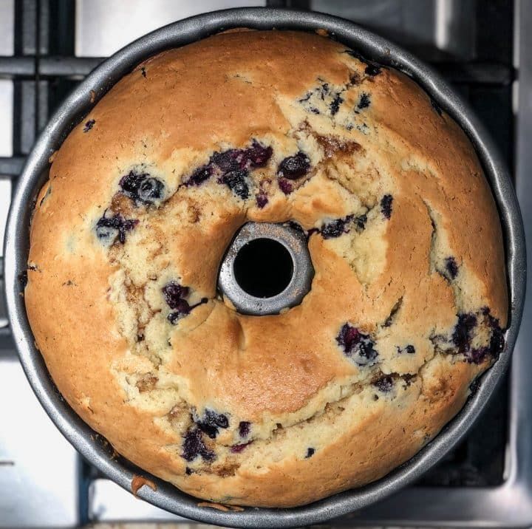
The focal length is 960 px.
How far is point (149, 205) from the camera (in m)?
0.453
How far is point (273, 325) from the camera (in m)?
0.470
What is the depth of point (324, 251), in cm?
46.4
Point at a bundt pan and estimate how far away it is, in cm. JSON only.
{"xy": [82, 108], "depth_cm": 48.4}
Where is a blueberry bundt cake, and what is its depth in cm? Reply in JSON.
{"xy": [184, 226], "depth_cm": 45.2}
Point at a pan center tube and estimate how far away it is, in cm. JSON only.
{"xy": [266, 269], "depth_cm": 51.7}
